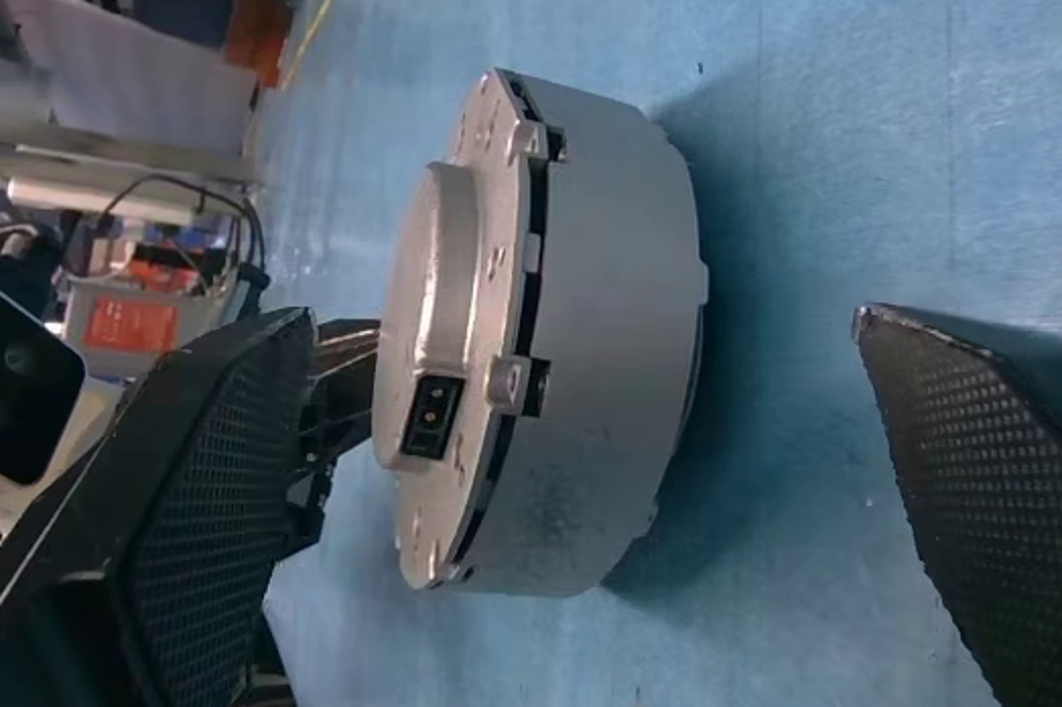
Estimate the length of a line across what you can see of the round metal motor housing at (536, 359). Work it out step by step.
Physical size: about 8.2 cm
Endpoints: (497, 592), (581, 93)
Size in the image = sqrt((581 - 497)^2 + (592 - 93)^2) = 506 px
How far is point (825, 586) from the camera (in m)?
0.112
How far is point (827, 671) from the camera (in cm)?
10.9
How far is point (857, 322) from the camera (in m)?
0.101
